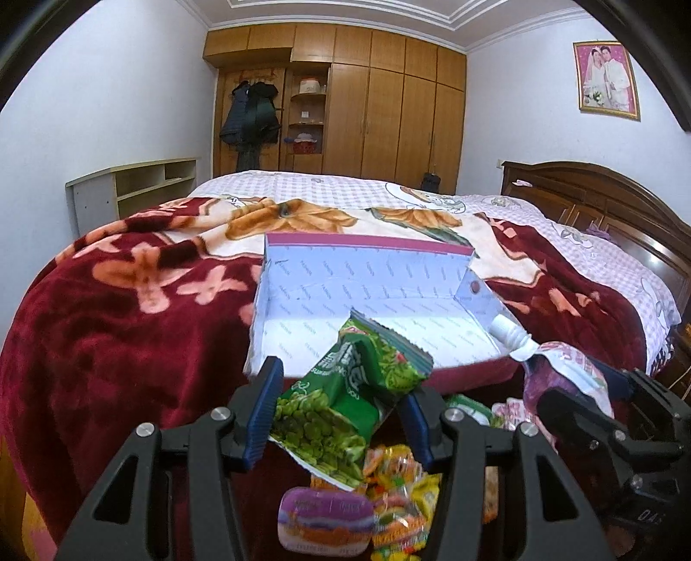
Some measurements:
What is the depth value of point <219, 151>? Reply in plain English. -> It's roughly 2.82 m from the lens.
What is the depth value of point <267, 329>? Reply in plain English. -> It's roughly 0.29 m from the lens.
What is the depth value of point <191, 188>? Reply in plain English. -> It's roughly 1.83 m from the lens.
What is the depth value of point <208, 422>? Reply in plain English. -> It's roughly 0.07 m from the lens.
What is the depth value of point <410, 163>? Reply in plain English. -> It's roughly 2.62 m from the lens.
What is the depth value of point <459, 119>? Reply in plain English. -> It's roughly 2.34 m from the lens.
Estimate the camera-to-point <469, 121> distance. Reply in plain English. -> Approximately 2.27 m.
